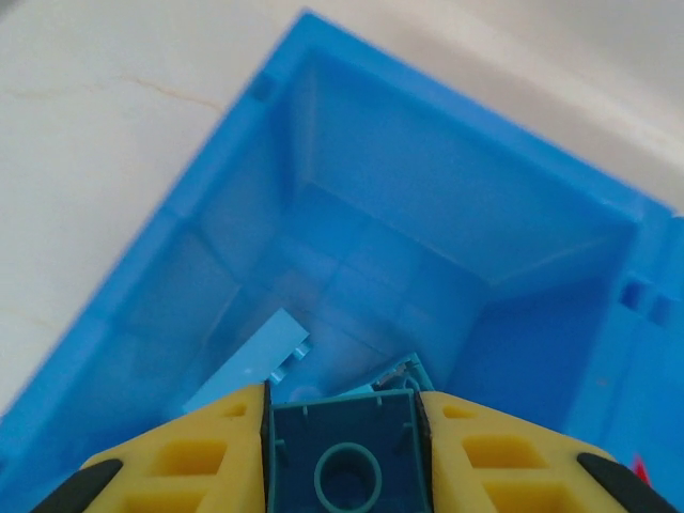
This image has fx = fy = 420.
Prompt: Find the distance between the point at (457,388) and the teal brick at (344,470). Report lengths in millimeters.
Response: 154

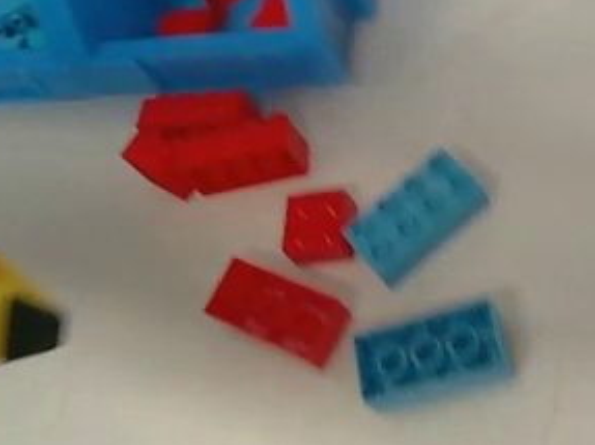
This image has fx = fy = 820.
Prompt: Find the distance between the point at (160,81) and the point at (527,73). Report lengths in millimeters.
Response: 200

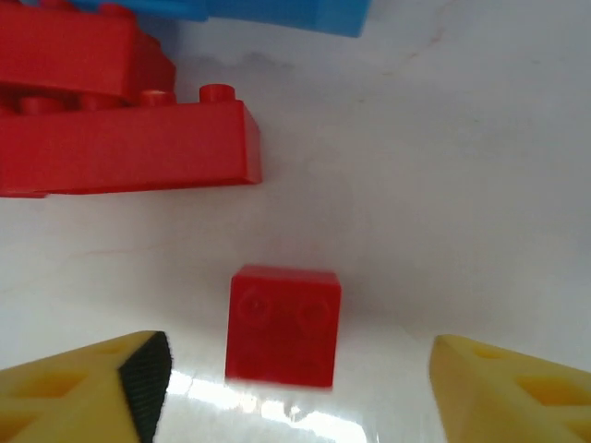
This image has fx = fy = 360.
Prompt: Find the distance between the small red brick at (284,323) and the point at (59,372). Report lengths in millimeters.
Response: 53

